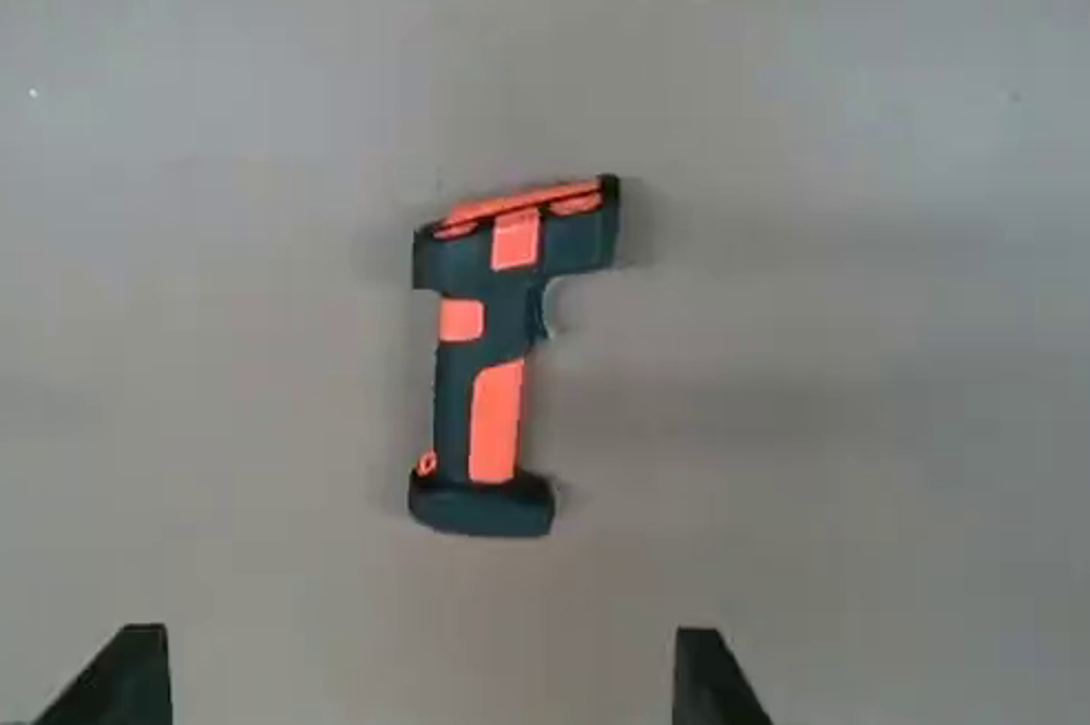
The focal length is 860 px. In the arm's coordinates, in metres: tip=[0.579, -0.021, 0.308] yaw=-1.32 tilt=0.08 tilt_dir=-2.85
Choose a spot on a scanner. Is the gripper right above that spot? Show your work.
Scanner: at (491, 350)
Spot straight below the gripper: (463, 351)
Error right in the picture ≈ 0.014 m
Error up in the picture ≈ 0.001 m
Picture right, in the arm's axes = (cos(yaw), sin(yaw)) = (cos(-1.32), sin(-1.32)) = (0.248, -0.969)
Picture up, in the arm's axes = (-sin(yaw), cos(yaw)) = (0.969, 0.248)
Move = error right · picture right + error up · picture up = 0.014 · (0.248, -0.969) + 0.001 · (0.969, 0.248) = (0.004, -0.013) m
New position = tip + move = (0.579, -0.021) + (0.004, -0.013) = (0.583, -0.034) m
Distance to move = √(0.004² + (-0.013)²) = 0.014 m
Lined up (within 0.02 m)? 0.014 < 0.02, so yes
